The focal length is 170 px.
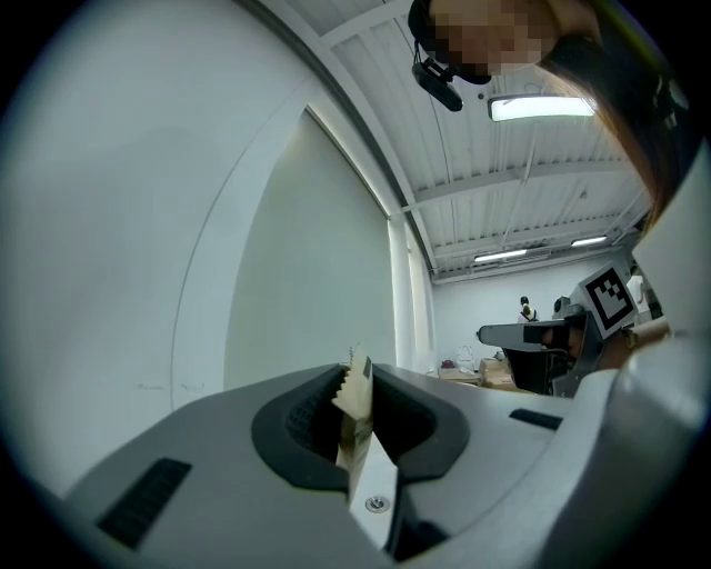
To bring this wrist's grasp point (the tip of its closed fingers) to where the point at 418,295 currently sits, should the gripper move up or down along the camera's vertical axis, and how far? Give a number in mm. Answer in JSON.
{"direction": "down", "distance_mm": 169}

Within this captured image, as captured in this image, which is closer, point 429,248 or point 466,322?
point 429,248

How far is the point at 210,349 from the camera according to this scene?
0.24 metres

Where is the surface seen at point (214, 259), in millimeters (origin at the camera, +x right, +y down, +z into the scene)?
(-280, -45, 272)

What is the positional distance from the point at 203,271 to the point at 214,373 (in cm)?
19.3

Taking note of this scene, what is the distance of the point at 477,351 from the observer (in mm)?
4002

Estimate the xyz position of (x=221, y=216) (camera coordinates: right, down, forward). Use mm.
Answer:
(-289, -142, 288)

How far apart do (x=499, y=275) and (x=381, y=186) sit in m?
4.86

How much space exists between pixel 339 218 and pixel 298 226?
426 millimetres

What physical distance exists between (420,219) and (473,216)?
1.17 metres

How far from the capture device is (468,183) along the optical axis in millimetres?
1827

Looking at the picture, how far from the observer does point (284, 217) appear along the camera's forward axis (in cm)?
71.2

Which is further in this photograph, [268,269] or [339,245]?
[339,245]

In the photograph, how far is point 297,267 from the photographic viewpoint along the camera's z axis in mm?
744

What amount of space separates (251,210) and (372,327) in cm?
118.1

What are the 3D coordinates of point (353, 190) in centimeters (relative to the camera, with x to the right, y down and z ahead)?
(-2.6, -84.1, 142.3)

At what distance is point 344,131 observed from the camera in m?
1.14

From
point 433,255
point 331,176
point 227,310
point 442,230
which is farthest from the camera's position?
point 433,255

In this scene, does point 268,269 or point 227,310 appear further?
point 268,269

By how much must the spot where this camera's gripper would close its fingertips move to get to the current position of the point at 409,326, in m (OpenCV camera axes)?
(0.568, 0.427, 1.648)

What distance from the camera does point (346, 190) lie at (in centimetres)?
128.7

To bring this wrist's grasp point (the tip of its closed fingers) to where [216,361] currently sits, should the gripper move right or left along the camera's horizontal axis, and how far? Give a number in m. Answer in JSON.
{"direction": "left", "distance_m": 0.270}

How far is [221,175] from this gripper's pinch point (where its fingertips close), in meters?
0.47

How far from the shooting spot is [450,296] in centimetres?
480.1

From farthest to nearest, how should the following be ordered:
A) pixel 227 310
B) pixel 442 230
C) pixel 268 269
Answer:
pixel 442 230 > pixel 268 269 > pixel 227 310

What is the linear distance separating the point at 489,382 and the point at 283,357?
2.64m

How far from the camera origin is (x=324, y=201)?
1.01 m
